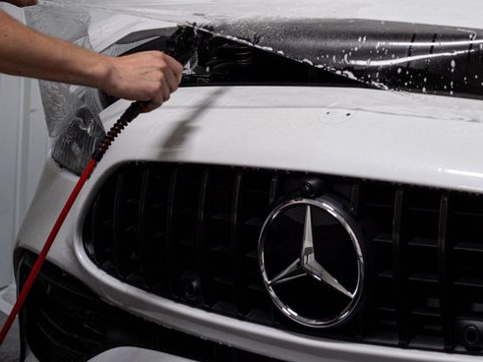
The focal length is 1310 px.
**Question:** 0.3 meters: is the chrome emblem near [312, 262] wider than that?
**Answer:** Nope

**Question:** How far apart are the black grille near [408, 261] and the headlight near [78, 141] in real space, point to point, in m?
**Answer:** 0.8 meters

